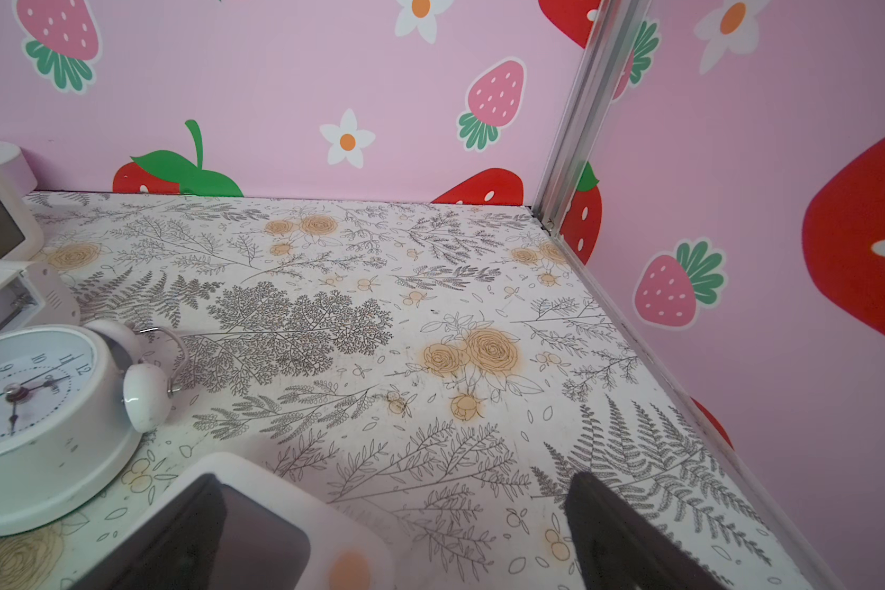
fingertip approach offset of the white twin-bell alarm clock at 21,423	5.2 cm
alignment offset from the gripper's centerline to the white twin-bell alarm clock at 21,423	left: 16.5 cm, down: 2.9 cm
